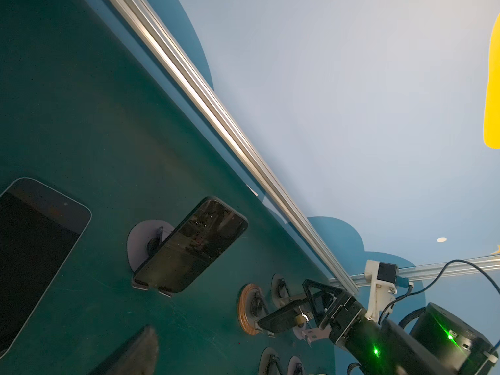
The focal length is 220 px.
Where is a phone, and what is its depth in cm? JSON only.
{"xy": [213, 226], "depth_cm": 26.0}
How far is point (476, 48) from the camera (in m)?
0.332
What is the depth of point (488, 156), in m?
0.455
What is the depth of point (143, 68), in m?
0.387
